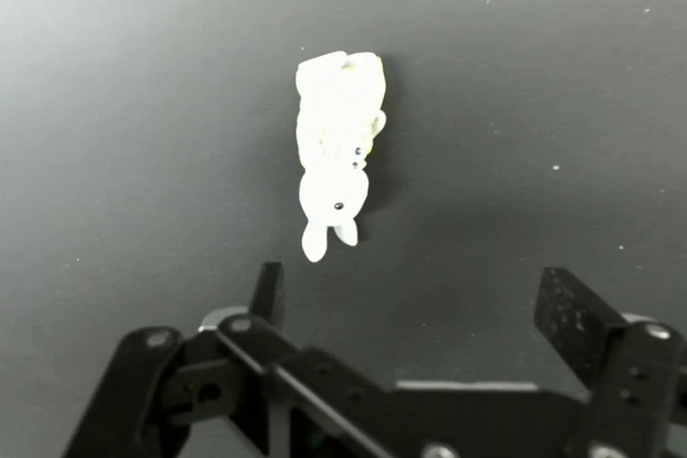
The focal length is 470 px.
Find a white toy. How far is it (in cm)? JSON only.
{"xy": [340, 78], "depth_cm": 20.3}
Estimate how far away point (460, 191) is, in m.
0.244
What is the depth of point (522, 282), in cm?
26.3
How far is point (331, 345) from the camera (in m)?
0.288
